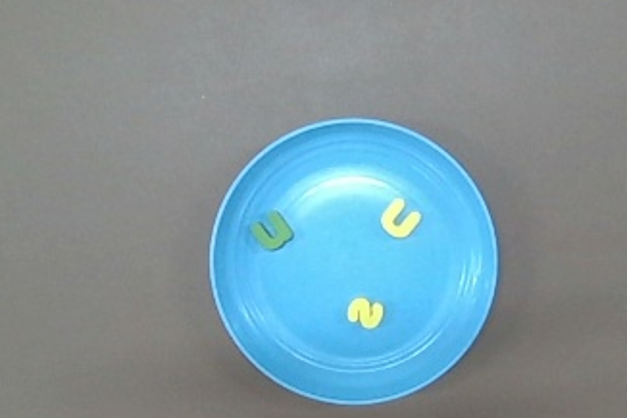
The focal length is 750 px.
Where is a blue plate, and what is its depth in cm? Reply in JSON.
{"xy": [312, 322], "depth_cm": 53.5}
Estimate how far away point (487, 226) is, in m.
0.504
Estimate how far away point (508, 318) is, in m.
0.542
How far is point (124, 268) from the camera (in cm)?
53.7
